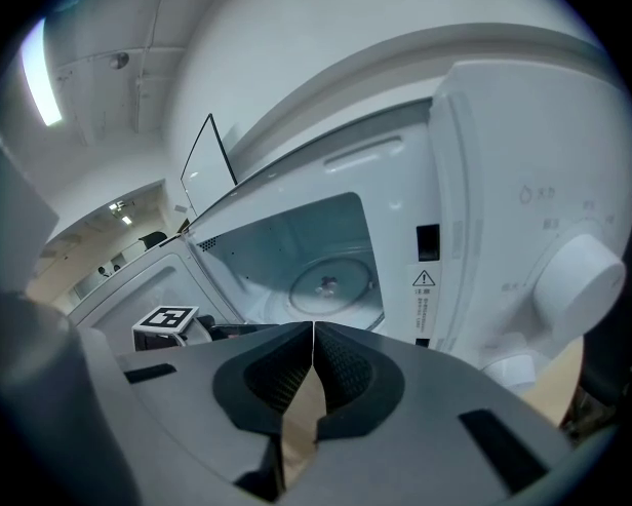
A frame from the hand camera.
Prompt: Which is farther away in this picture, the spot at (299, 140) or the spot at (205, 169)? Reply in plain English.
Response: Comparing the spot at (299, 140) with the spot at (205, 169), the object at greater depth is the spot at (205, 169).

Prompt: Estimate the camera's range to the warning label near (425, 280). (in cm) Reply in plain English.
Response: The range from the camera to the warning label near (425, 280) is 8.4 cm.

Prompt: between the spot at (357, 182) and the spot at (408, 302) which is further from camera
Reply in plain English.
Response: As for the spot at (357, 182) and the spot at (408, 302), the farther away is the spot at (408, 302).

Prompt: i need the depth for the spot at (309, 157)
(in cm) Reply in plain English.
Response: Measured from the camera, the spot at (309, 157) is 7.9 cm away.

Prompt: Camera distance of the spot at (340, 336)? (in cm) Reply in plain English.
Response: The z-distance from the camera to the spot at (340, 336) is 8.2 cm.

